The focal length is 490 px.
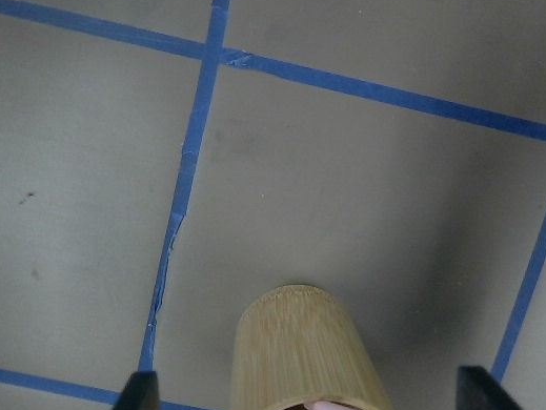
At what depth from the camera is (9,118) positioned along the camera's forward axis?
294 mm

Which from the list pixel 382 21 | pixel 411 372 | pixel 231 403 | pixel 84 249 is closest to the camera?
pixel 231 403

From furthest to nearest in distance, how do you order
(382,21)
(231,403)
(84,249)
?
(84,249)
(382,21)
(231,403)

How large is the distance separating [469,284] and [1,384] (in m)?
0.32

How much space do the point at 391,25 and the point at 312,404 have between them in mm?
214

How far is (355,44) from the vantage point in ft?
0.95

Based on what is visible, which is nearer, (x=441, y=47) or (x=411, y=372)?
(x=441, y=47)

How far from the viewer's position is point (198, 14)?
28.5 cm

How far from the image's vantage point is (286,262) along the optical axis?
1.039ft

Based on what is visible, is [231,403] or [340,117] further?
[340,117]

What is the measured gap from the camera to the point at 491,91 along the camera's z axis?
299 mm

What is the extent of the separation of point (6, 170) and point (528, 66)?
325 millimetres

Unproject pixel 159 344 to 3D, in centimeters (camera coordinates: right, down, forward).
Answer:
(-7.6, 9.3, 32.6)

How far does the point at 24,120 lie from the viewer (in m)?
0.29

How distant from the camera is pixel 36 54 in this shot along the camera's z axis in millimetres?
287

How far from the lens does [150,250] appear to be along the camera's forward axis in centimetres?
31.3

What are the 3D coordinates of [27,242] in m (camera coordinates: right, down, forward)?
(-0.156, 0.024, 0.309)

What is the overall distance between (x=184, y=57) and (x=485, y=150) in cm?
19.3

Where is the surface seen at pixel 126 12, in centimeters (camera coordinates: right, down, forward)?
(-8.5, -11.3, 28.4)

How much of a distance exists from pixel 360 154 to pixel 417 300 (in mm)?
105

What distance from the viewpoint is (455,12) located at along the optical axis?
0.29 meters

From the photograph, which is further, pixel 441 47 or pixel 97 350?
pixel 97 350

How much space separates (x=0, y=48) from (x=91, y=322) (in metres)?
0.18
